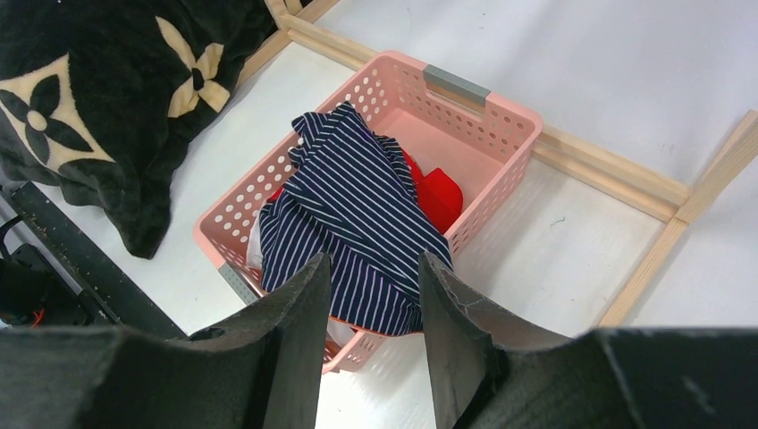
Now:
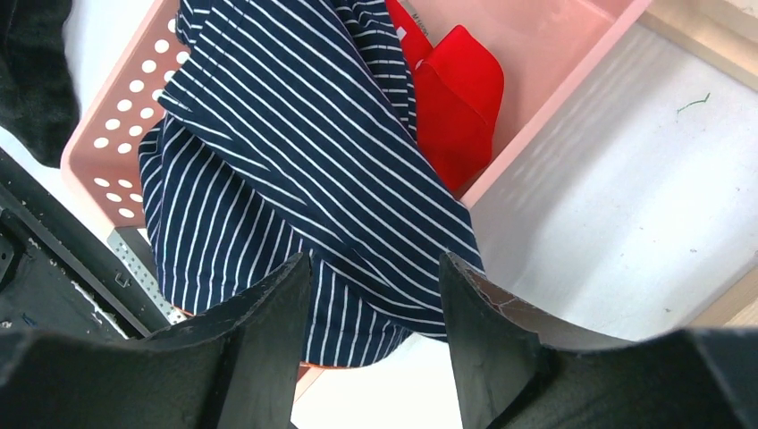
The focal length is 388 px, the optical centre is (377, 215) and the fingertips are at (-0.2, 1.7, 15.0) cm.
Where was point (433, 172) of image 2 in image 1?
[428, 219]
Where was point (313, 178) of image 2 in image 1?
[367, 224]
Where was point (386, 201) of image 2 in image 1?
[405, 233]
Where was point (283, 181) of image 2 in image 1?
[348, 225]
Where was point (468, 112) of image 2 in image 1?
[445, 208]
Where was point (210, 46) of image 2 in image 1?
[318, 160]
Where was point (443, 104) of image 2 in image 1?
[432, 202]
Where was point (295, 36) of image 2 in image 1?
[365, 157]
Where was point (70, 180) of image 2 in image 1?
[199, 236]
